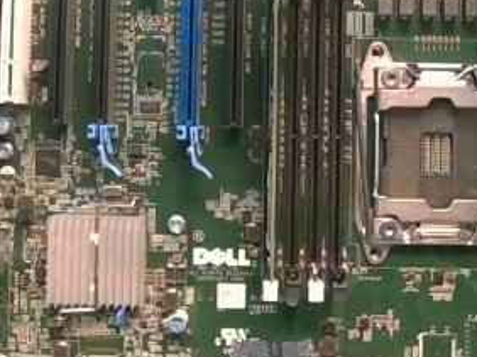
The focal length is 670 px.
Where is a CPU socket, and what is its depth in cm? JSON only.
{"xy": [433, 141], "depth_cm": 31.4}
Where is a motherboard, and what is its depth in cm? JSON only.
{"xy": [298, 85], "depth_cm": 31.4}
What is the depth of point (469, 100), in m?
0.31
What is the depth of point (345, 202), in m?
0.31
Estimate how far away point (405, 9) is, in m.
0.31
